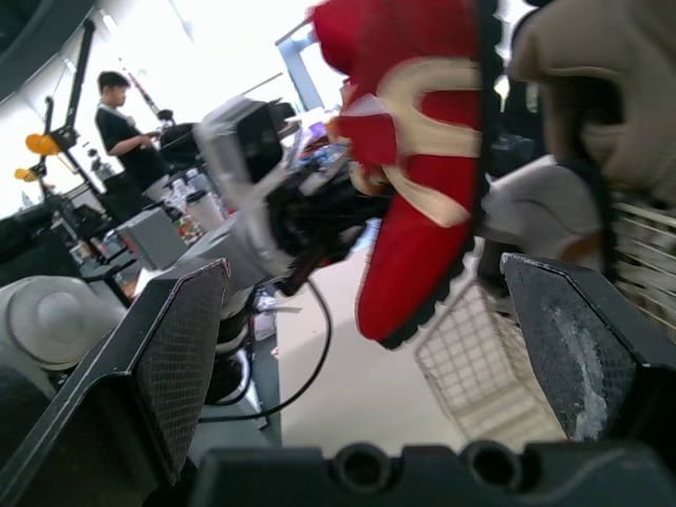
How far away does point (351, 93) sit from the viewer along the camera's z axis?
0.185m

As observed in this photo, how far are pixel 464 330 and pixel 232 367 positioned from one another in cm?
21.7

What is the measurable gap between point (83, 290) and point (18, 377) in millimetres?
81

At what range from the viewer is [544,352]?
84 mm

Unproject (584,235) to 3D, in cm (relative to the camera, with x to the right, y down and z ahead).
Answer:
(13.2, -0.9, 22.0)

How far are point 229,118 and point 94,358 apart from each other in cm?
20.9

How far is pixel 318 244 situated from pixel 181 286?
0.182 meters

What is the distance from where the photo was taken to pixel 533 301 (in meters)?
0.090

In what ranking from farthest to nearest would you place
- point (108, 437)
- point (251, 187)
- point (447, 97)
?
point (251, 187) > point (447, 97) > point (108, 437)

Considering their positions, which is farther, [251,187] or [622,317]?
[251,187]

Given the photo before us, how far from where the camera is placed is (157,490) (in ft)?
0.223

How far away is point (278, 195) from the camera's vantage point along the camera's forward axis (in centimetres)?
25.7

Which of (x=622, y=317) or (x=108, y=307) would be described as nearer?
(x=622, y=317)

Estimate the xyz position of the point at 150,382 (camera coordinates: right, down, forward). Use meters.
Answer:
(-0.029, 0.020, 0.064)

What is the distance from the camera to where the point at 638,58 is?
0.173 m

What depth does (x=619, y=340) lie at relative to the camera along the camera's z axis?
0.062 meters

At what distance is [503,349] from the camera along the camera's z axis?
0.382 m

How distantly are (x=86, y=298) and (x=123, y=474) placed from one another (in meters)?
0.306

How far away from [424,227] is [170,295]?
12.6cm

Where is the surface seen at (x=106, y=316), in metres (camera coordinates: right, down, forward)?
(-0.189, 0.053, 0.336)

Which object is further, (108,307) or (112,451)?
(108,307)

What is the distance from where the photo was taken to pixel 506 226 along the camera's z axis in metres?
0.214

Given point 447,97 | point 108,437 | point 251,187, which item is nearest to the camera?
point 108,437
